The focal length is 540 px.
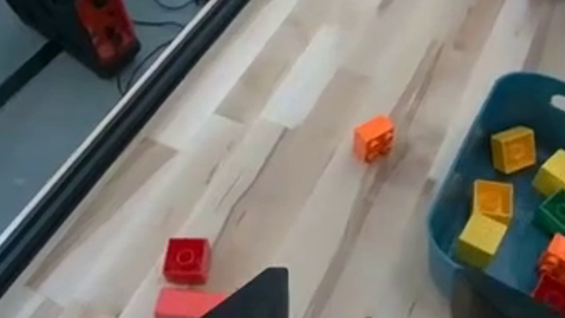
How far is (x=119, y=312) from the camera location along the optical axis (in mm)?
437

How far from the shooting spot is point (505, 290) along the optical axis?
0.089 meters

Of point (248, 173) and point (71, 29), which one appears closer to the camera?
point (248, 173)

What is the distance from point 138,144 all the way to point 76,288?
0.150 metres

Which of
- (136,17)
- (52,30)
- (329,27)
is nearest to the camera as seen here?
(329,27)

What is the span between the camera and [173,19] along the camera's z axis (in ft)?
6.479

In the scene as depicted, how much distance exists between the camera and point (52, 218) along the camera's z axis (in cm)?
48.4

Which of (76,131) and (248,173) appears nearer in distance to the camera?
(248,173)

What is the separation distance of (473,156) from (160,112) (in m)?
0.308

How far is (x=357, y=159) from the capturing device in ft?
1.669

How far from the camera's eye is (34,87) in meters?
1.815

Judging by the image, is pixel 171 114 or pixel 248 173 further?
pixel 171 114

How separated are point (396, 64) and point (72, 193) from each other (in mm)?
345

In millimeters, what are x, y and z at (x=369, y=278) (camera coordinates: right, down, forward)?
(72, 99, 437)

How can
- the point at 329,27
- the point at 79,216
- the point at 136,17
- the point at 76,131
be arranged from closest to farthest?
the point at 79,216 < the point at 329,27 < the point at 76,131 < the point at 136,17

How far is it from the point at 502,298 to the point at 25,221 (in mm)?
468

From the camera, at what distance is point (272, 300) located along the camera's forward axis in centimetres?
8.8

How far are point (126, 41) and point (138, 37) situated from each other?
0.165 meters

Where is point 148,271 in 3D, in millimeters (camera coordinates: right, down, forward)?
(-111, 95, 456)

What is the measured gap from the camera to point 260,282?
98mm

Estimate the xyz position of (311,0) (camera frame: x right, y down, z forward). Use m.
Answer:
(0.035, -0.184, 0.649)

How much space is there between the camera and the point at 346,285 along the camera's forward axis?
0.435 meters

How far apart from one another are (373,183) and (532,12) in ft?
1.004
